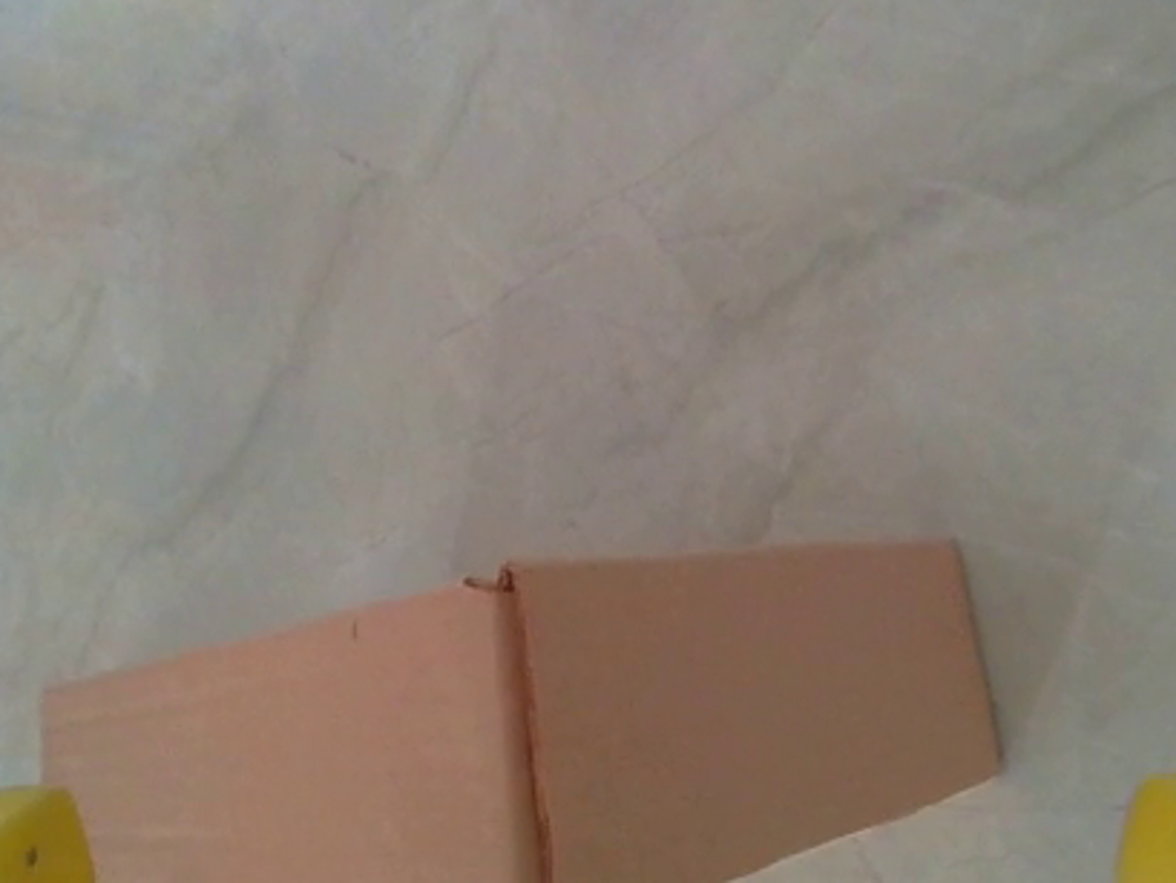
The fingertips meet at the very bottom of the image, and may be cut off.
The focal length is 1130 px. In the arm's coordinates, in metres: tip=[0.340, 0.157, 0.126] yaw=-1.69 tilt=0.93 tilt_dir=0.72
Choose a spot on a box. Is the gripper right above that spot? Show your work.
Box: pixel (539, 757)
Going straight down, the gripper lands at: (1128, 690)
Error right in the image ≈ -0.025 m
Error up in the image ≈ 0.001 m
Image right, in the arm's axes = (cos(yaw), sin(yaw)) = (cos(-1.69), sin(-1.69)) = (-0.119, -0.993)
Image up, in the arm's axes = (-sin(yaw), cos(yaw)) = (0.993, -0.119)
Move = error right × image right + error up × image up = -0.025 × (-0.119, -0.993) + 0.001 × (0.993, -0.119) = (0.004, 0.025) m
New position = tip + move = (0.340, 0.157) + (0.004, 0.025) = (0.344, 0.182) m
Length of the move = √(0.004² + 0.025²) = 0.025 m
Lined up (within 0.02 m)? 0.025 ≥ 0.02, so no
